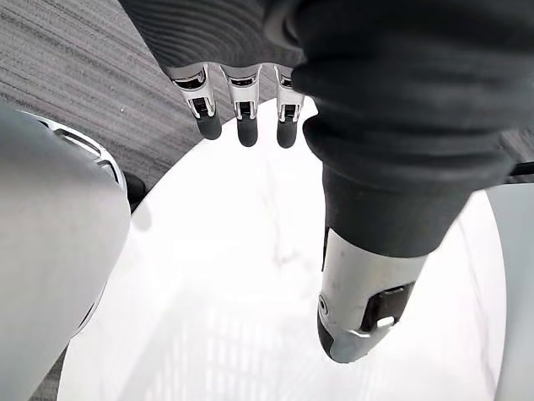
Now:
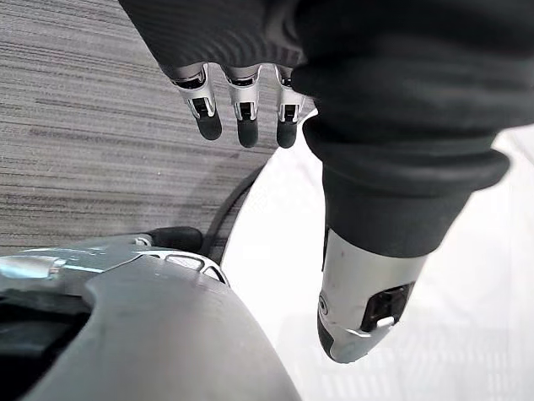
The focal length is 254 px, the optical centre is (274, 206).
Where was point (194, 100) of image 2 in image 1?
on the gripper
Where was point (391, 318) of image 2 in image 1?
on the gripper
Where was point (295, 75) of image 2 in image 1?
on the gripper
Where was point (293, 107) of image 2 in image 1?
on the gripper
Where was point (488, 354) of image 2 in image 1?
hidden
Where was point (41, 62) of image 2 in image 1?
out of view
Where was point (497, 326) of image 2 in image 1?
hidden
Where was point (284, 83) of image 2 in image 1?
on the gripper
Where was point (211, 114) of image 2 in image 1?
on the gripper
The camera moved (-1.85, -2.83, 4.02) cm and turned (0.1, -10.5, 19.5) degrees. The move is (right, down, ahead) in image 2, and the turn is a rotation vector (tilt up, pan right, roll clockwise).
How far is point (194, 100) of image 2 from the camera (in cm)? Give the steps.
Match in image 1: it moves with the camera, so can't triangulate
Estimated depth ≈ 15.5 cm
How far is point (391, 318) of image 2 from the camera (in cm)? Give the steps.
Match in image 1: it moves with the camera, so can't triangulate
Estimated depth ≈ 7.7 cm
